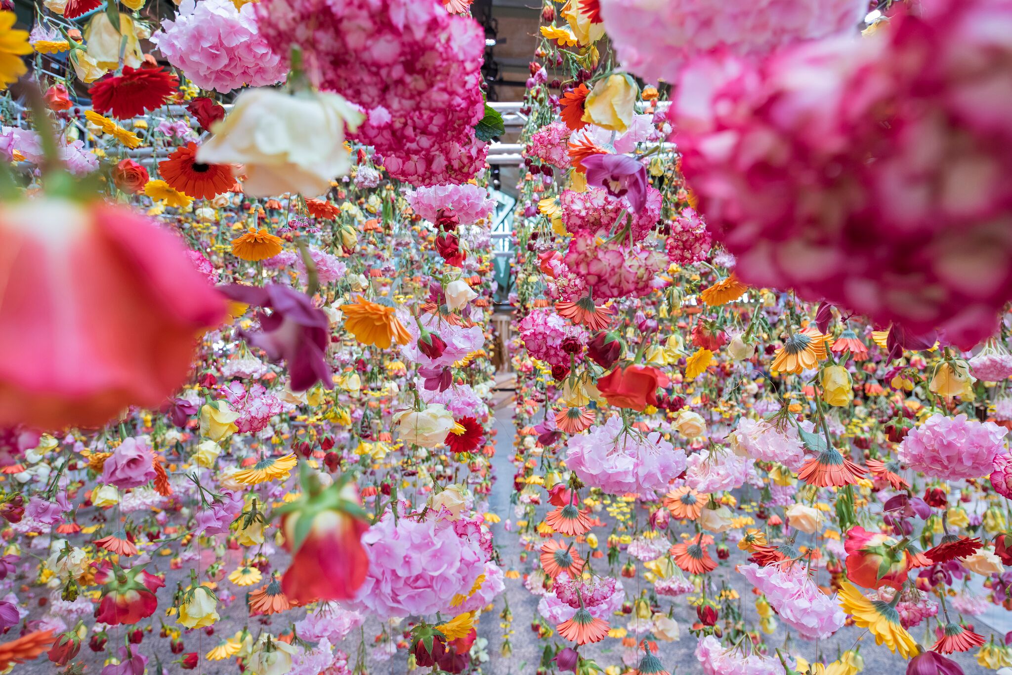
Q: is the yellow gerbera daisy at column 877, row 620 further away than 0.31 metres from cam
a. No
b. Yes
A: b
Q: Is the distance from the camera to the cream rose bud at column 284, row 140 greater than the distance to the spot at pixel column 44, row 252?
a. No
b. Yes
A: b
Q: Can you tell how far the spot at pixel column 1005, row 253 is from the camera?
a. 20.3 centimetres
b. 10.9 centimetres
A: a
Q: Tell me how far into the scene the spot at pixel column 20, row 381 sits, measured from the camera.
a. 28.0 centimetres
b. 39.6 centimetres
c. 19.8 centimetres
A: c
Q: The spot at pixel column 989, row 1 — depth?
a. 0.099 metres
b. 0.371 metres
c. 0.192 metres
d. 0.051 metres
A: c
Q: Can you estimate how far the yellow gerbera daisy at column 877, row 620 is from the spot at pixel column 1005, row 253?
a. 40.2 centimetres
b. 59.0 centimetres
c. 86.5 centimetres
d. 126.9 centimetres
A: b
